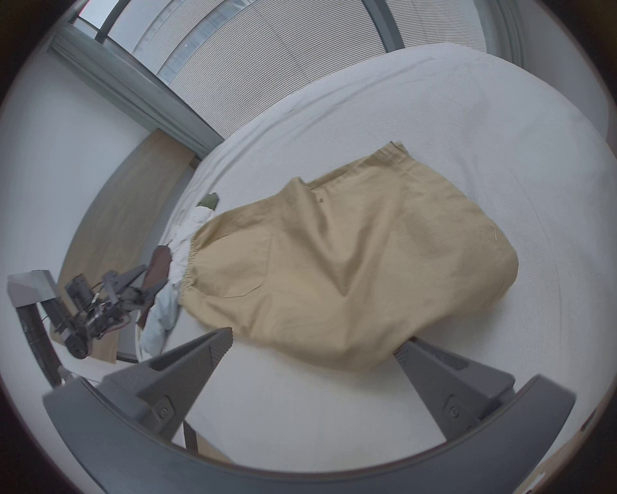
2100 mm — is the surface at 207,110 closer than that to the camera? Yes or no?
Yes

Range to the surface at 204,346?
61 mm

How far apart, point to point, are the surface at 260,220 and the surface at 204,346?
244 mm

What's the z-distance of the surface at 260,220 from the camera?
285 mm

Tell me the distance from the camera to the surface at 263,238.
264 mm

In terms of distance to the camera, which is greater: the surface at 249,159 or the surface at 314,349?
The surface at 249,159

